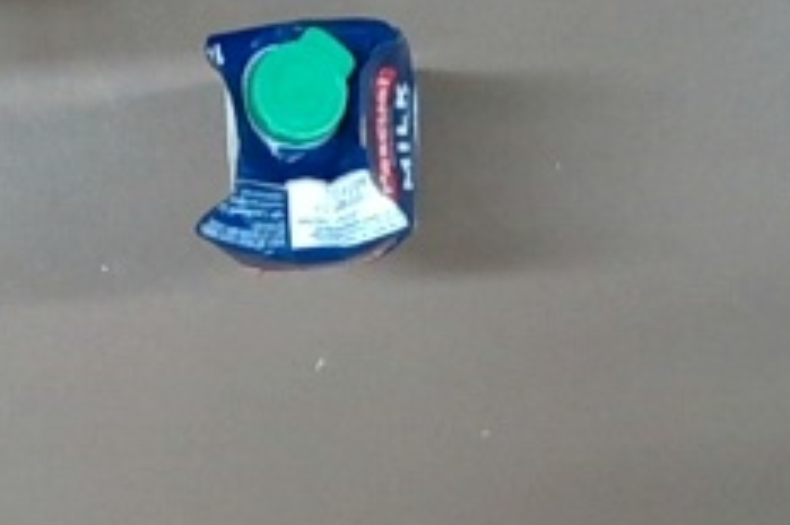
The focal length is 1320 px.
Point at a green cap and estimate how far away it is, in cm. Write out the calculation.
Position in the image: (303, 76)
Opposite edges: (259, 130), (345, 44)
Size in the image = √((345 - 259)² + (130 - 44)²) = 122 px
True size ≈ 3.8 cm
Distance = focal length × true size / size in the image = 1320 × 3.8 / 122 = 41.1 cm
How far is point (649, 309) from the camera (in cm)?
61.2
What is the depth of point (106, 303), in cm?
61.6
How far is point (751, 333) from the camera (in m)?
0.613
